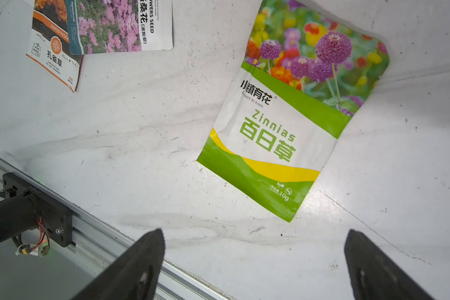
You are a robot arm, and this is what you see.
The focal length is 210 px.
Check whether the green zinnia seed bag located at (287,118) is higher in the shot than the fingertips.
Yes.

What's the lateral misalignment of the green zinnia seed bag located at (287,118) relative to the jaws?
Best guess: 3 cm right.

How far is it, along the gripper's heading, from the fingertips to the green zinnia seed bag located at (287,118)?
Approximately 12 cm.

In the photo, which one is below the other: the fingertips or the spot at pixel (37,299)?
The spot at pixel (37,299) appears below the fingertips in the photo.

